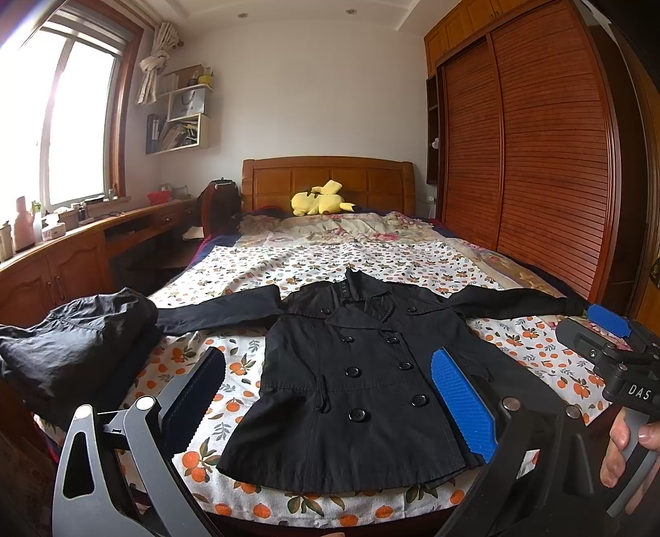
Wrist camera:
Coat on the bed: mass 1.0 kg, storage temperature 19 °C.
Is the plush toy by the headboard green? No, it's yellow.
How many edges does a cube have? A cube has 12 edges.
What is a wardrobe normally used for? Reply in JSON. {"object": "wardrobe", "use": "storing clothes"}
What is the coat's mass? 1.0 kg
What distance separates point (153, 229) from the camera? The scene depth at point (153, 229) is 136.8 centimetres.
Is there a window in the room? Yes, on the left.
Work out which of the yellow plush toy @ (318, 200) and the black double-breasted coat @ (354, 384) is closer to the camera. Of the two, the yellow plush toy @ (318, 200) and the black double-breasted coat @ (354, 384), the one nearest the camera is the black double-breasted coat.
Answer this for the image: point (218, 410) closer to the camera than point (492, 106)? Yes
